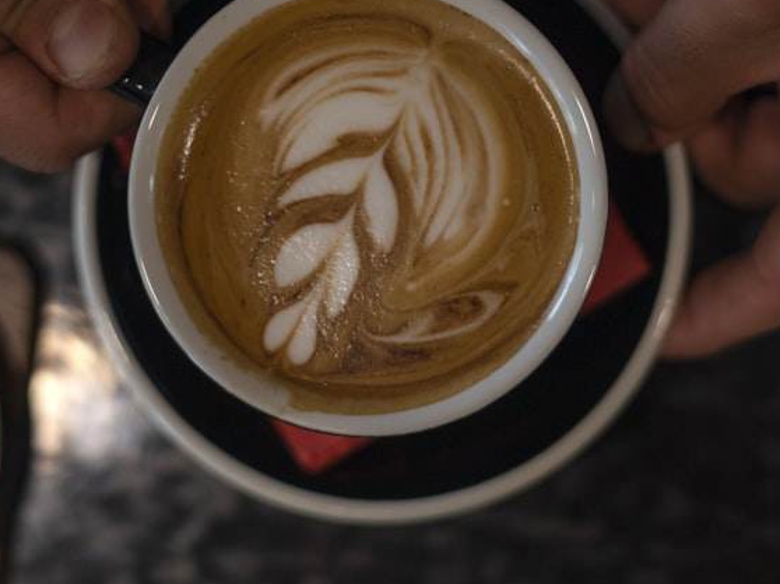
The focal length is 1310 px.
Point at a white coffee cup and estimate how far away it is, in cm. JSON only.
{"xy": [255, 375], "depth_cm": 28.6}
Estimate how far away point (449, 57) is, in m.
0.30
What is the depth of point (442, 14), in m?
0.29
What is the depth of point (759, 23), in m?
0.28
